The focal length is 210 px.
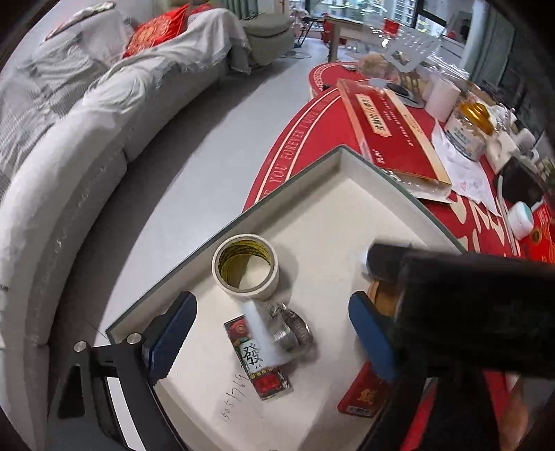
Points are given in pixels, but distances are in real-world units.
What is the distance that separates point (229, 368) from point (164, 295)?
0.078m

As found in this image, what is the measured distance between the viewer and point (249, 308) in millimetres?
142

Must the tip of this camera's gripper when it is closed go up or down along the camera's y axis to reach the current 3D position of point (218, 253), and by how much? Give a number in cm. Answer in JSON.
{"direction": "up", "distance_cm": 2.3}

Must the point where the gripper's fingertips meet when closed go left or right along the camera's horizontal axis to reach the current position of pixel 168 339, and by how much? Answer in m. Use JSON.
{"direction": "left", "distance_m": 0.041}

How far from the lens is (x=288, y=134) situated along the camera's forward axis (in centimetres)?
26.3

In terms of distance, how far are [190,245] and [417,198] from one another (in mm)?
643

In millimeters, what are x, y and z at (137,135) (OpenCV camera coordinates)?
(-507, -384, 620)

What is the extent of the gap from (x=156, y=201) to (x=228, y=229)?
73.4 centimetres

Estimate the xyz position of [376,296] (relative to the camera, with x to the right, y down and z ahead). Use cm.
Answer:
(8.6, 4.9, 15.6)

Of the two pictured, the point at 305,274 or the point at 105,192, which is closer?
the point at 305,274

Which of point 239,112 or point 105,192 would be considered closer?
point 105,192

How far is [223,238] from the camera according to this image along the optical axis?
162mm

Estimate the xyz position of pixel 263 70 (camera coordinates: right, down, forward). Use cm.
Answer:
(-7.1, -135.0, 134.2)

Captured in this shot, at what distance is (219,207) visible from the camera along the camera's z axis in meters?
0.737

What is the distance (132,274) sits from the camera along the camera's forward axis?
0.618m

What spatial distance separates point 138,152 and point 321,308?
868mm

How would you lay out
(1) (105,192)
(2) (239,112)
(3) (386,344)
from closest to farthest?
(3) (386,344) → (1) (105,192) → (2) (239,112)

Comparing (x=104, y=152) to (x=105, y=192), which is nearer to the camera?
(x=104, y=152)

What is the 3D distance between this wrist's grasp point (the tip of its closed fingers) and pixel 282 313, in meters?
0.027

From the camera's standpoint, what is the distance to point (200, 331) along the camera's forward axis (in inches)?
6.08

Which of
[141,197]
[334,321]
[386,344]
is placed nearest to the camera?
[386,344]

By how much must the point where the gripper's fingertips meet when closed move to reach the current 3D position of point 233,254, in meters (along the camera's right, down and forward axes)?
(-0.031, -0.021, 0.041)

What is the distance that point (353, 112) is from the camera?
0.263 m

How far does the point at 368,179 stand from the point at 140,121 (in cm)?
79.7

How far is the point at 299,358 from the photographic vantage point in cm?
14.3

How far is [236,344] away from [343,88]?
1.343ft

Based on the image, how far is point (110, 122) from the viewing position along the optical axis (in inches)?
17.95
